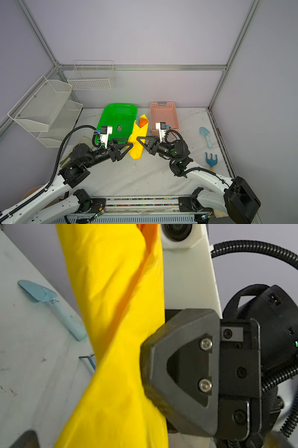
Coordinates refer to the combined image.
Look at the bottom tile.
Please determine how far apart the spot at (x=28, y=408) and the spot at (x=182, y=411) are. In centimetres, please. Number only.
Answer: 43
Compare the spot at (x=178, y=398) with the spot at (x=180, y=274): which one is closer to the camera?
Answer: spot at (x=178, y=398)
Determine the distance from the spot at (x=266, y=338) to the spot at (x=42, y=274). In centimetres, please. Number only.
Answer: 74
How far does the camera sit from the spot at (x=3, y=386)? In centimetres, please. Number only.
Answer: 51
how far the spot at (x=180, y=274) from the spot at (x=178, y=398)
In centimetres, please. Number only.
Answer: 9
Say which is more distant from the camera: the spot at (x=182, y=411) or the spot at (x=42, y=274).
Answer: spot at (x=42, y=274)
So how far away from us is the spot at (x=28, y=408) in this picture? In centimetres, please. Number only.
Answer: 51
